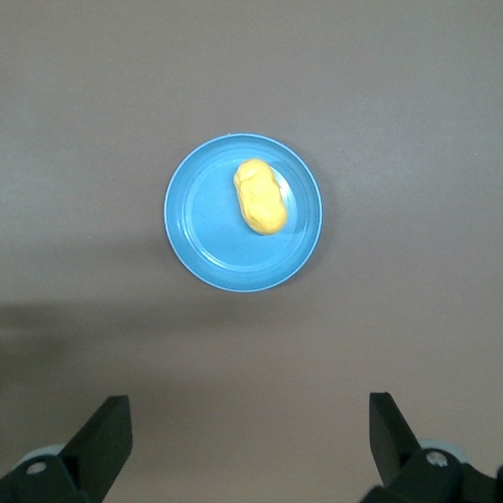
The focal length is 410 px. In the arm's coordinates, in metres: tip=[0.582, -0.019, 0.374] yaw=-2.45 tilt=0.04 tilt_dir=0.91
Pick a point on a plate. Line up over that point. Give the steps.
Plate: pixel (236, 259)
Spot straight below the gripper: (277, 264)
Offset right in the image ≈ -0.053 m
Offset up in the image ≈ 0.006 m
Image right, in the arm's axes = (cos(yaw), sin(yaw)) = (cos(-2.45), sin(-2.45)) = (-0.770, -0.638)
Image up, in the arm's axes = (-sin(yaw), cos(yaw)) = (0.638, -0.770)
Move = offset right × image right + offset up × image up = -0.053 × (-0.770, -0.638) + 0.006 × (0.638, -0.770) = (0.045, 0.029) m
Target = tip + move = (0.582, -0.019) + (0.045, 0.029) = (0.627, 0.010) m
Length of the move = √(0.045² + 0.029²) = 0.054 m
Lined up already (within 0.02 m)? 0.054 ≥ 0.02, so no
